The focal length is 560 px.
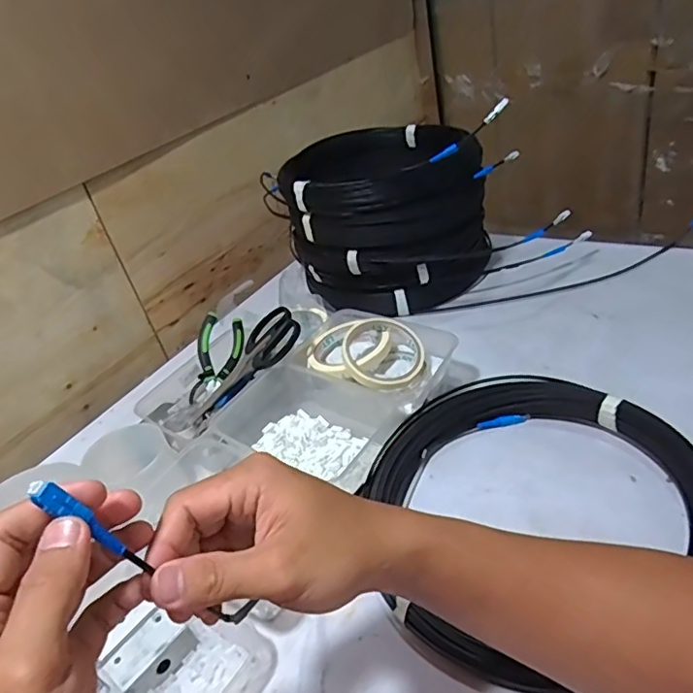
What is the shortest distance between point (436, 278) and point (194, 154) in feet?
1.59

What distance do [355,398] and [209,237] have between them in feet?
1.62

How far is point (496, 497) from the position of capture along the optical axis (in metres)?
0.53

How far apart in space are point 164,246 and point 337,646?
0.70 metres

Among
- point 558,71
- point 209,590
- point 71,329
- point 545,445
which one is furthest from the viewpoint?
point 558,71

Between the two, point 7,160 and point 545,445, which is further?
point 7,160

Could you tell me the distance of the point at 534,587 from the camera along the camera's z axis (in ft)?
1.00

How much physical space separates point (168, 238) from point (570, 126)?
92.7cm

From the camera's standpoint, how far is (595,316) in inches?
27.60

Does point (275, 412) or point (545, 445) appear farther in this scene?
point (275, 412)

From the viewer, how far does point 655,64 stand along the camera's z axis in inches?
45.03

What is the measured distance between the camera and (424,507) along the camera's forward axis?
21.33 inches

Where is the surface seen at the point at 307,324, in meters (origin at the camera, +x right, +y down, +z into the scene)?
(-0.053, -0.030, 0.764)

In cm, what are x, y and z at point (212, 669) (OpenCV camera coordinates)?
(-10.8, 25.9, 45.2)

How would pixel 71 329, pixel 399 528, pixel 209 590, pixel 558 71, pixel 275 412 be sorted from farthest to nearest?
pixel 558 71, pixel 71 329, pixel 275 412, pixel 399 528, pixel 209 590

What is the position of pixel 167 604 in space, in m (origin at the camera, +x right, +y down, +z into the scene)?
(-0.081, 0.117, 0.256)

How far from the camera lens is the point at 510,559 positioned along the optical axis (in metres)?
0.31

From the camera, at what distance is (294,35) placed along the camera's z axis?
149.2 cm

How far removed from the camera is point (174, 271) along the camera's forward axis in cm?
95.8

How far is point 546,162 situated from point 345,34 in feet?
1.99

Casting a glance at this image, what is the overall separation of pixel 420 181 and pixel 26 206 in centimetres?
52.4

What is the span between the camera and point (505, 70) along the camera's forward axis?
1.29 metres

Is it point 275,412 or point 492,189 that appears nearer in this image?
point 275,412
